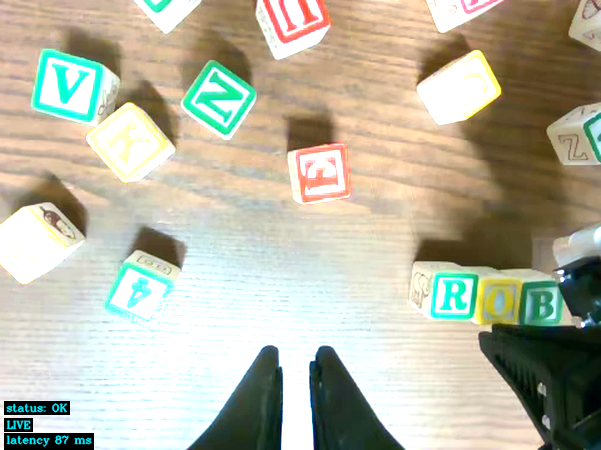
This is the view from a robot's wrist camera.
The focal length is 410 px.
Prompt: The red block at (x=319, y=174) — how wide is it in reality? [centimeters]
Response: 3.2

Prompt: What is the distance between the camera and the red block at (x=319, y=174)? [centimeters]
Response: 22.7

